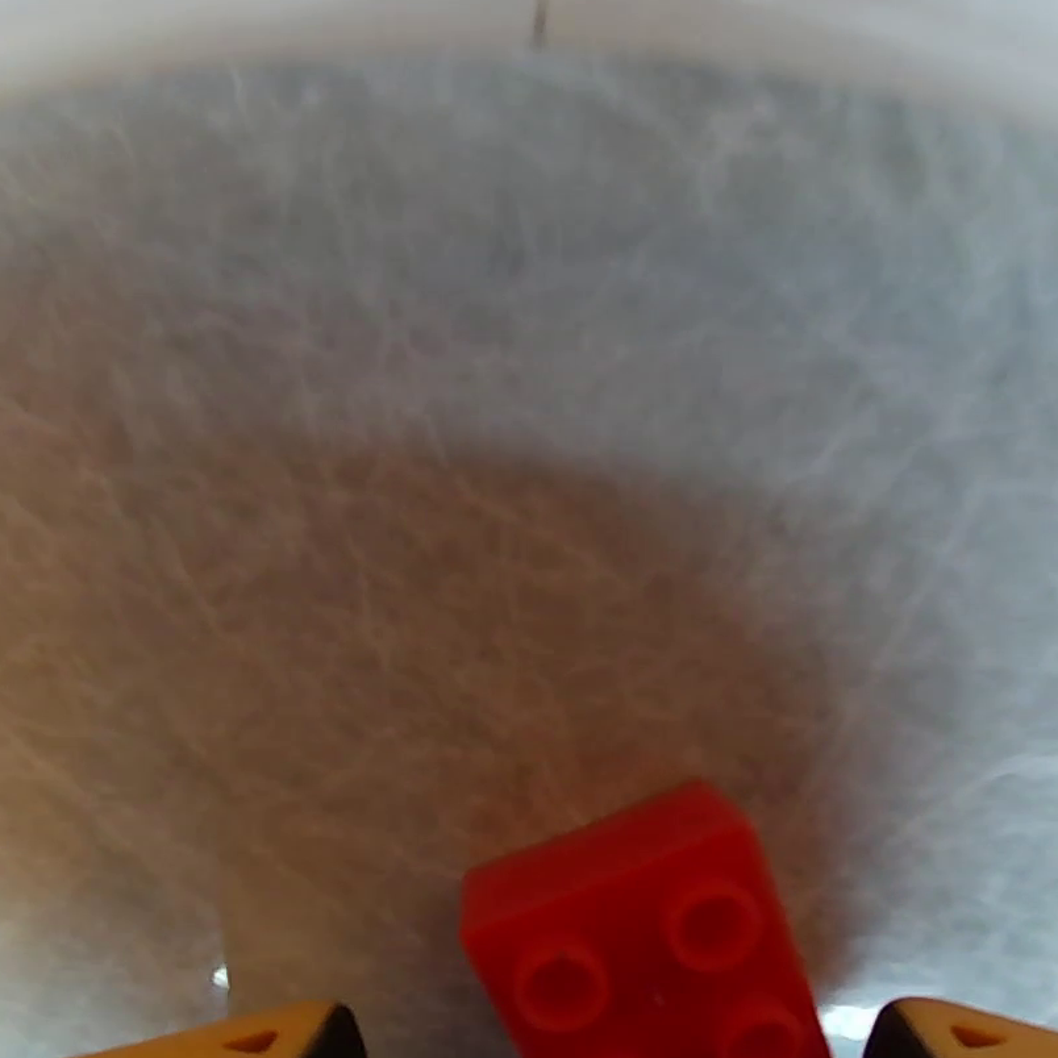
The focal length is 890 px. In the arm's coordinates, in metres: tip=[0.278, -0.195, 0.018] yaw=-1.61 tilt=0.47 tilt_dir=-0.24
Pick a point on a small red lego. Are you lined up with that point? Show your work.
Small red lego: pixel (649, 969)
Where the gripper would land: (545, 1002)
Gap right in the image ≈ 0.009 m
Gap up in the image ≈ 0.009 m
Image right, in the arm's axes = (cos(yaw), sin(yaw)) = (cos(-1.61), sin(-1.61)) = (-0.039, -0.999)
Image up, in the arm's axes = (-sin(yaw), cos(yaw)) = (0.999, -0.039)
Move = gap right × image right + gap up × image up = 0.009 × (-0.039, -0.999) + 0.009 × (0.999, -0.039) = (0.009, -0.009) m
New position = tip + move = (0.278, -0.195) + (0.009, -0.009) = (0.287, -0.204) m
Distance to move = √(0.009² + (-0.009)²) = 0.013 m
Lined up (within 0.02 m)? 0.013 < 0.02, so yes
